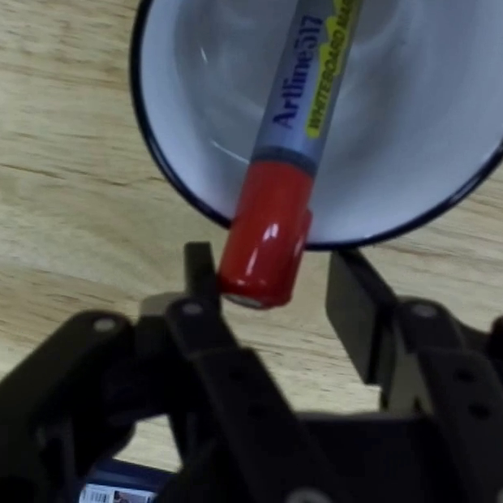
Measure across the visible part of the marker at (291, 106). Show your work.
Real size ≈ 1.7 cm
Edges: (268, 100), (331, 117)
Size in the image = sqrt((331 - 268)^2 + (117 - 100)^2) = 65 px
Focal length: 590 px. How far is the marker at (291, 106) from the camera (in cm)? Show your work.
Depth = focal length * real size / size in the image = 590 * 1.7 / 65 = 15.4 cm
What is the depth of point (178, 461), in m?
0.339
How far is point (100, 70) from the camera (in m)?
0.237
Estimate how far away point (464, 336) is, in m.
0.125
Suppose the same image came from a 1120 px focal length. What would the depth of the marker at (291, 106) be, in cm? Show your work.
Depth = focal length * real size / size in the image = 1120 * 1.7 / 65 = 29.3 cm
